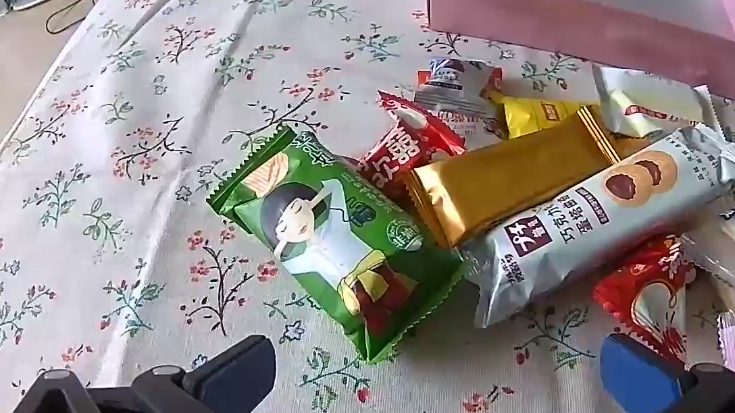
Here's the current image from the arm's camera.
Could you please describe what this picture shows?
An assortment of colourful wrapped snacks lies on a floral tablecloth, with a pink object behind them and two dark gripper fingertips at the bottom edge.
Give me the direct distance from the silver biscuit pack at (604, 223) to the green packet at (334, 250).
4.2 inches.
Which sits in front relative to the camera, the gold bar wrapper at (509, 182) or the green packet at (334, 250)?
The green packet.
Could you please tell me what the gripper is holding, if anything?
Nothing, it's empty.
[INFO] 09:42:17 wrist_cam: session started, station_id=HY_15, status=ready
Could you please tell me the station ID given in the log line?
The station ID is HY_15.
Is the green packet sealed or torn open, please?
It looks sealed.
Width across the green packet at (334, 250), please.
1.9 inches.
